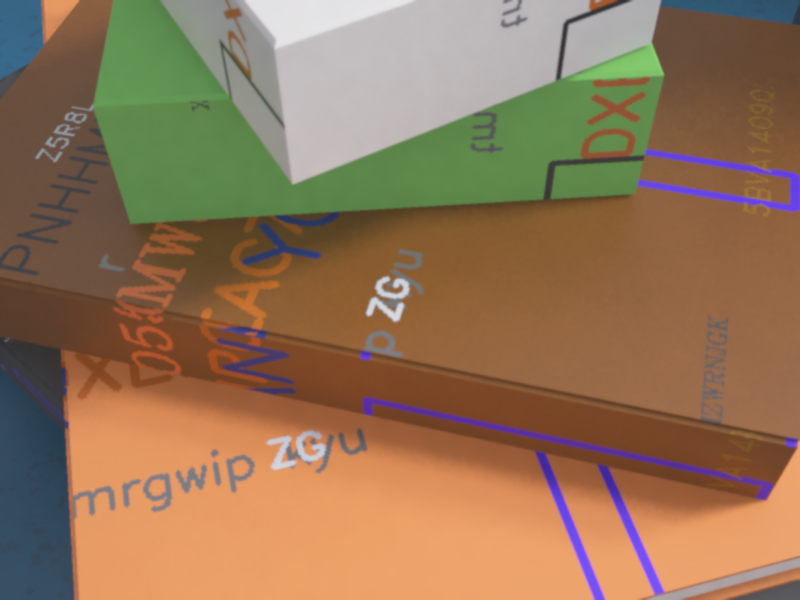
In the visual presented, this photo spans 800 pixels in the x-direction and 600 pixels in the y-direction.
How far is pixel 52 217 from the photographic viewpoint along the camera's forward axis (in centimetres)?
20.0

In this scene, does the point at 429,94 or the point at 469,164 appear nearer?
the point at 429,94

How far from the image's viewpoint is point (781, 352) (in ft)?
0.58

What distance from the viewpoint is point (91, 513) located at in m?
0.18

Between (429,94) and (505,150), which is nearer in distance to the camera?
(429,94)

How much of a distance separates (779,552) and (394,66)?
10.8 cm

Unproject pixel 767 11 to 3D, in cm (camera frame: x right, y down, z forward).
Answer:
(12.6, -9.9, 33.6)

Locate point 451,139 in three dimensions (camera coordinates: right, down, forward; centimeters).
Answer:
(1.0, -3.1, 18.6)

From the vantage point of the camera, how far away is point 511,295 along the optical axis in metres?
0.19

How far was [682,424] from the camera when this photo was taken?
16.9 cm

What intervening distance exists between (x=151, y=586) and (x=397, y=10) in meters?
0.11

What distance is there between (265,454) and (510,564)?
0.05 m

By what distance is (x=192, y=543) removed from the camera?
0.579 feet

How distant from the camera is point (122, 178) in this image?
0.19 meters

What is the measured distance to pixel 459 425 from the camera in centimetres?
18.7

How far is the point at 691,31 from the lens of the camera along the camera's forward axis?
0.24 meters

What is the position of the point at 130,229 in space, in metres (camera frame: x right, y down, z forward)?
(-0.054, -0.014, 0.198)

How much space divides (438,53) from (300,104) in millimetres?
24

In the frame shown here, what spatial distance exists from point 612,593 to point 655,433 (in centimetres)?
2.9

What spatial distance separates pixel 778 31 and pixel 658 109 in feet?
0.14

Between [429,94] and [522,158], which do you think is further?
[522,158]
